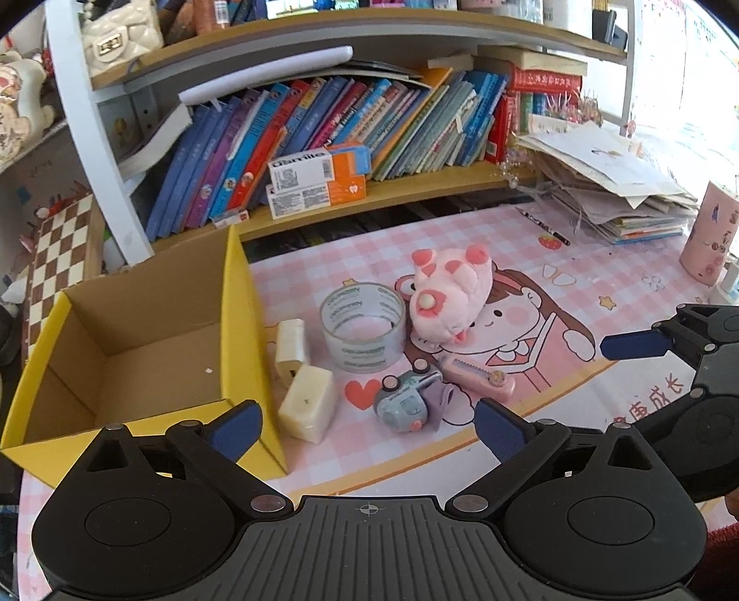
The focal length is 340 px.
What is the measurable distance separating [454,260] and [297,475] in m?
0.238

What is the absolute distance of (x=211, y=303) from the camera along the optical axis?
1.198 feet

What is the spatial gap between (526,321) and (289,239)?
1.300 ft

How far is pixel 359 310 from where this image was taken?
374mm

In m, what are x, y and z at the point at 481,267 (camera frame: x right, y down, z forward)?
(0.105, -0.048, 0.316)

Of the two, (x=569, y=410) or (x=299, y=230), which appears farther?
(x=299, y=230)

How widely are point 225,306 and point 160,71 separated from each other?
0.436 meters

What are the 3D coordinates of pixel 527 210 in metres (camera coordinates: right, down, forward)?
(0.271, -0.187, 0.534)

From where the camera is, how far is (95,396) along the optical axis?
30.8 cm

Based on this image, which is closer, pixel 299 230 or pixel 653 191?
pixel 653 191

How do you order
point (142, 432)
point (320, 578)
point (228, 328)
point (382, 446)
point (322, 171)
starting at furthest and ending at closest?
point (322, 171)
point (382, 446)
point (228, 328)
point (142, 432)
point (320, 578)

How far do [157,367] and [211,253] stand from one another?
5.97 inches

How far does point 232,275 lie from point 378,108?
376 mm

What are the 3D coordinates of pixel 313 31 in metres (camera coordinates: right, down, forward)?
(-0.086, -0.432, 0.379)

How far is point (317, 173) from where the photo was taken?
454mm

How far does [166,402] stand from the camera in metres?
0.311

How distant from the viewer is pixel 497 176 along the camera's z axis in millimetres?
550

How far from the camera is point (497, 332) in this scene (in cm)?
34.8

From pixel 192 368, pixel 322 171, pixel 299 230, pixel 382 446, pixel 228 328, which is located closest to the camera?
pixel 228 328

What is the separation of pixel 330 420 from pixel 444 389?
0.335ft

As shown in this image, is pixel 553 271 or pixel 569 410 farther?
pixel 553 271

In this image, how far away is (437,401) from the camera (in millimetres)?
260

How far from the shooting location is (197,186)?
1.497 feet
